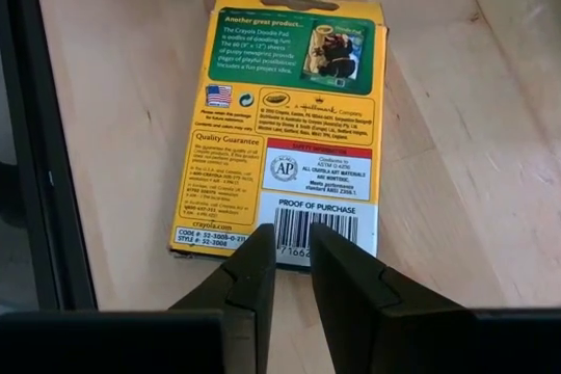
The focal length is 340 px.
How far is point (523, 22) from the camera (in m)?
0.14
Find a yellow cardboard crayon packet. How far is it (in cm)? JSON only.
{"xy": [283, 167], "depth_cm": 12.7}
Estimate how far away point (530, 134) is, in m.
0.13
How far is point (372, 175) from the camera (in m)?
0.12
